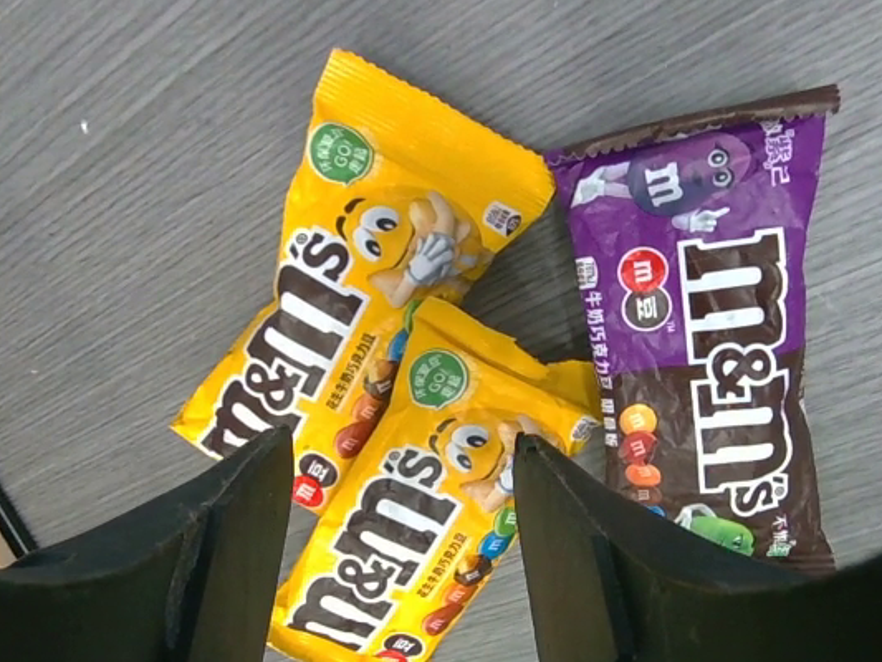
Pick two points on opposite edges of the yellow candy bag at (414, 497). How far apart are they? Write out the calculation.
Actual size ~ 5.0 cm
Opposite edges: (352, 466), (508, 543)
Apparent size = sqrt((508 - 352)**2 + (543 - 466)**2) = 174 px
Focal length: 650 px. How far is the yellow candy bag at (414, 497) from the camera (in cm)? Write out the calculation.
Distance from the camera = focal length * actual size / apparent size = 650 * 5.0 / 174 = 18.7 cm
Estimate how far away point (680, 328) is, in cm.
15.5
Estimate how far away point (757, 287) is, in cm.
14.9
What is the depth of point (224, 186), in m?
0.194
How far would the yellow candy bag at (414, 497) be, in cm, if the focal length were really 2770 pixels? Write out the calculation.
Distance from the camera = focal length * actual size / apparent size = 2770 * 5.0 / 174 = 79.6 cm
